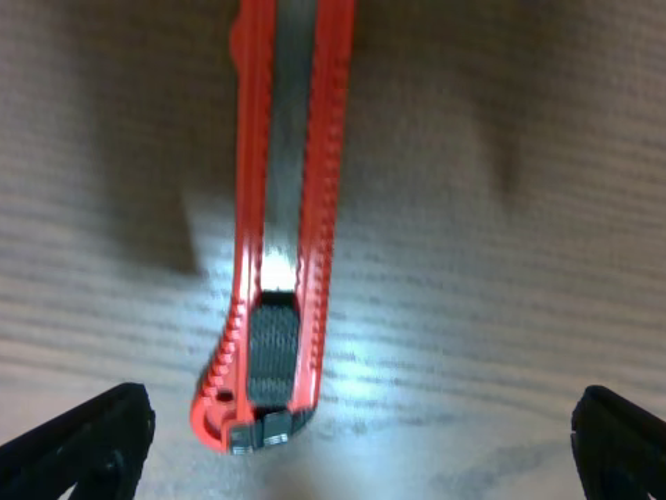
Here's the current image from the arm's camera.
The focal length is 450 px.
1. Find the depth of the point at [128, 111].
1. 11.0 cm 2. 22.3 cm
1.
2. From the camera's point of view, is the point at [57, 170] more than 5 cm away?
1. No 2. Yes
2.
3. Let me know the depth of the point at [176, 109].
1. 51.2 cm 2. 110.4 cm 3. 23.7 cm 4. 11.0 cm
4.
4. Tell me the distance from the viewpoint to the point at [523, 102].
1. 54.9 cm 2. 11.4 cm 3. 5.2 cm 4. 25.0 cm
2.
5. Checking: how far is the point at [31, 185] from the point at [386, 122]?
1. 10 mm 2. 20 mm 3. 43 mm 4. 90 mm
4.
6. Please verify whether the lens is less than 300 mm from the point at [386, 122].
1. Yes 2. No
1.
